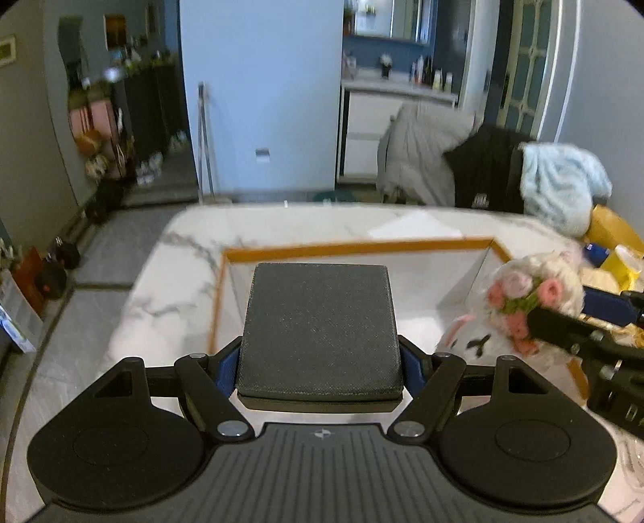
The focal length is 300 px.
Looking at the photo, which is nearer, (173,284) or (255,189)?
(173,284)

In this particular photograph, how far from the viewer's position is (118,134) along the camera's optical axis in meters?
1.745

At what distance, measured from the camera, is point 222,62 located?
1175 millimetres

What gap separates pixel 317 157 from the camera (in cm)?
154.6

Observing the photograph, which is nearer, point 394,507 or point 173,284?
point 394,507

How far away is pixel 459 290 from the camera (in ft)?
0.893

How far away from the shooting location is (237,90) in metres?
1.279

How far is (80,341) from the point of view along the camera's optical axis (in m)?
0.987

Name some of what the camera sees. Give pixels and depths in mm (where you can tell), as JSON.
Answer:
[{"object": "white marble table", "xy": [181, 250], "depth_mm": 391}, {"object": "dark grey box", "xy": [322, 330], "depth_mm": 114}, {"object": "doll", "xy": [523, 298]}]

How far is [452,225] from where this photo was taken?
0.426 metres

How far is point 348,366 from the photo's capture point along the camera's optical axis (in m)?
0.105

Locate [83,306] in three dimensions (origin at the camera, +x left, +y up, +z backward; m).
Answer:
(1.194, -0.184, -1.134)

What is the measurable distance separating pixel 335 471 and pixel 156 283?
364 mm

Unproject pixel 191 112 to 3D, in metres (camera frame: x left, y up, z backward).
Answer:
(0.705, 0.850, -1.341)

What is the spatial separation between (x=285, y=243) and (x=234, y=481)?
1.177 feet

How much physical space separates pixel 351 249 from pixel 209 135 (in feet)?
5.030
